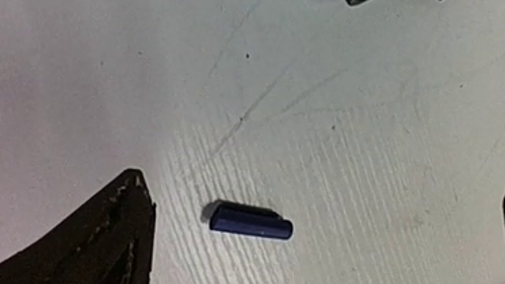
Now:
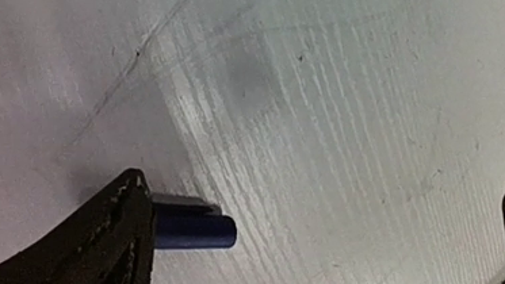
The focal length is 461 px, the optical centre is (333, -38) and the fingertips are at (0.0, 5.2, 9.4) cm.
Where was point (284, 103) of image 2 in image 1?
[323, 154]
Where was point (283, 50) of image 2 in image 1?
[323, 122]
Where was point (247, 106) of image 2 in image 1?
[300, 154]
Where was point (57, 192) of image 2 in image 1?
[191, 196]
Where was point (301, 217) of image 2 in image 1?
[331, 229]
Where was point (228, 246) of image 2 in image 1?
[285, 238]
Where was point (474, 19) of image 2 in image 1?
[450, 108]
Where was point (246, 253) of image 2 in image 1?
[295, 248]
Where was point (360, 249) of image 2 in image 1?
[371, 260]
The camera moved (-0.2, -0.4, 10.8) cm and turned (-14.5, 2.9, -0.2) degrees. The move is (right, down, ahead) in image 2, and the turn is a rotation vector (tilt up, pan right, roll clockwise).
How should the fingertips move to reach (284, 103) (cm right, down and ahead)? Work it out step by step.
Match in image 1: (323, 154)
Lens distortion: too large to triangulate
Estimated depth: about 14.8 cm
Right of the camera: about -1.6 cm
Down from the camera: about 4.7 cm
Offset = (right, down, depth) - fingertips = (-1.6, 4.7, 14.8) - (0.0, 5.2, 9.4) = (-1.6, -0.5, 5.4) cm
Between the fingers? no
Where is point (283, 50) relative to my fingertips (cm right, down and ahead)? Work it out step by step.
Match in image 1: (323, 122)
Lens distortion: too large to triangulate
Estimated depth: about 14.9 cm
Right of the camera = (x - centre x) * depth / focal length = (283 - 333) * 14.9 / 461 = -1.6 cm
Down from the camera = (y - centre y) * depth / focal length = (50 - (-38)) * 14.9 / 461 = 2.8 cm
Offset = (right, down, depth) - fingertips = (-1.6, 2.8, 14.9) - (0.0, 5.2, 9.4) = (-1.6, -2.4, 5.5) cm
Between the fingers? no
